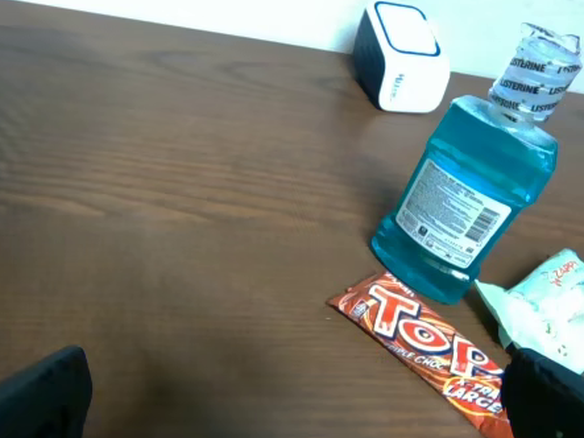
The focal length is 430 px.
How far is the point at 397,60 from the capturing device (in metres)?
0.465

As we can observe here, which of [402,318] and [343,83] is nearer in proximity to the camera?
[402,318]

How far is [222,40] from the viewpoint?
0.545 metres

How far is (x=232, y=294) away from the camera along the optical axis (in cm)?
27.4

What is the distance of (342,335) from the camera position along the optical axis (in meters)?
0.269

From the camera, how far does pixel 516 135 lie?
0.736 ft

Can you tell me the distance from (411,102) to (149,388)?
416mm

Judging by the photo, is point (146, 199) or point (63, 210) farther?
point (146, 199)

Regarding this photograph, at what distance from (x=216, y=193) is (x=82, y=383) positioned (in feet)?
0.822

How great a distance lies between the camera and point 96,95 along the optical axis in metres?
0.399

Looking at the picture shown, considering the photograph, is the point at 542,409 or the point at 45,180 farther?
the point at 45,180

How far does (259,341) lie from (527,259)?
0.828 feet

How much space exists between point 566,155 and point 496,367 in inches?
15.49

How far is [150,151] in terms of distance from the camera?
14.13 inches

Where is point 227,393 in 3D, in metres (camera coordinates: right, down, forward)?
(-0.035, 0.093, 0.227)

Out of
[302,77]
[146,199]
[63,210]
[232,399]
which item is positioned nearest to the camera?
[232,399]

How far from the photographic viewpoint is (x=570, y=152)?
0.537 meters

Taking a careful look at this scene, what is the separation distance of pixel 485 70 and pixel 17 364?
2.271 feet

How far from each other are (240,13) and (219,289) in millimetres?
416

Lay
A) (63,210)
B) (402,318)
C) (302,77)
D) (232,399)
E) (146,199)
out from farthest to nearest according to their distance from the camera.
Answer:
(302,77) → (146,199) → (63,210) → (402,318) → (232,399)

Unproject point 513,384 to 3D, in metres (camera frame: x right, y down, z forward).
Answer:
(0.046, 0.034, 0.088)

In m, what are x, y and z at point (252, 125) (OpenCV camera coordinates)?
(-0.039, -0.091, 0.419)

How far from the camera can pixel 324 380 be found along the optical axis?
0.804 ft
